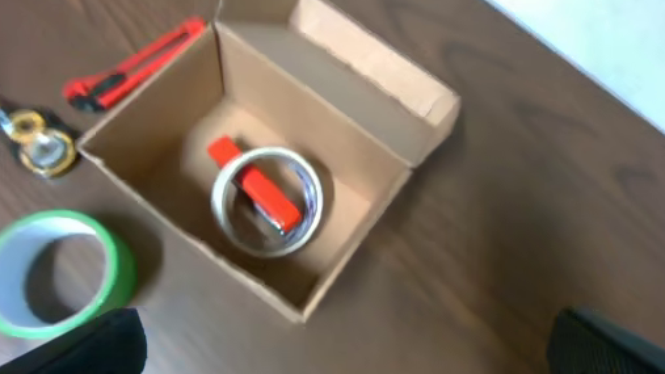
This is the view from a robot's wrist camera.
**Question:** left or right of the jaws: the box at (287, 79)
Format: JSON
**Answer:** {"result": "left"}

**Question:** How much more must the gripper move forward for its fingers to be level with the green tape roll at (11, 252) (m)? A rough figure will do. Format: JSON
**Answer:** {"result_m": 0.18}

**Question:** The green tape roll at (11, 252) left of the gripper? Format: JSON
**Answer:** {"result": true}

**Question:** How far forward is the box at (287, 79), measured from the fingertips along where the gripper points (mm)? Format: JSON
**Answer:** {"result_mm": 257}

